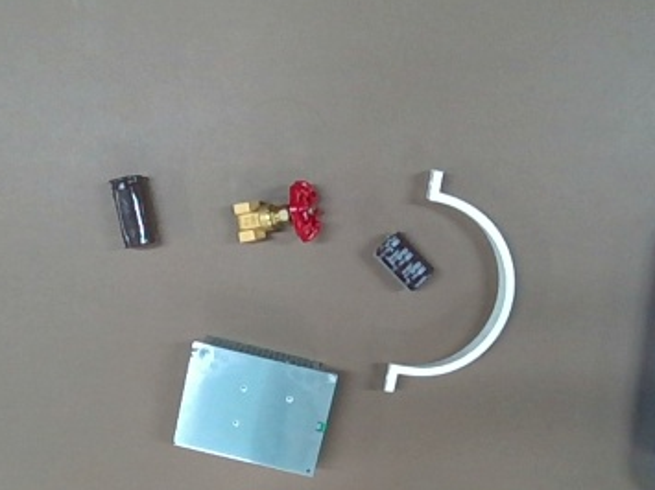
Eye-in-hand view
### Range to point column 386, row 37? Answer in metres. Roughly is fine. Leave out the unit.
0.64

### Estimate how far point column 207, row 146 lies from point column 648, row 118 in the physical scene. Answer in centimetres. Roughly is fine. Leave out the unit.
38

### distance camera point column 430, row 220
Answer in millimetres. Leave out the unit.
648

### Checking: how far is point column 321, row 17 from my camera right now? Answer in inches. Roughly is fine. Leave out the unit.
25

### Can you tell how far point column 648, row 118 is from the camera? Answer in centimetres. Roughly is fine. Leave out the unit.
64

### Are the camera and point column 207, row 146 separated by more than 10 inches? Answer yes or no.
Yes

